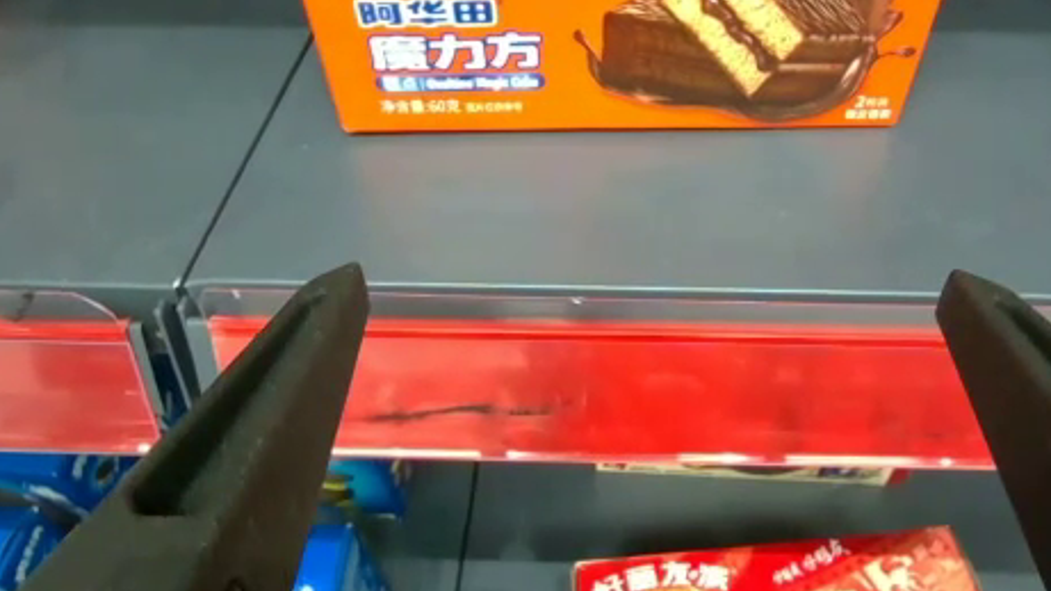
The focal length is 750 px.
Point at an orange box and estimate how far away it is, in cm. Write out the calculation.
Location: (609, 10)
Edge pixels: (308, 19), (933, 19)
Size in pixels = 933 - 308 = 625 px
Actual size: about 17.4 cm
Depth = focal length * actual size / size in pixels = 750 * 17.4 / 625 = 20.9 cm
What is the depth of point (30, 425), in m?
0.207
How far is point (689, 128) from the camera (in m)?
0.235
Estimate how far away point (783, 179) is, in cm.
22.0
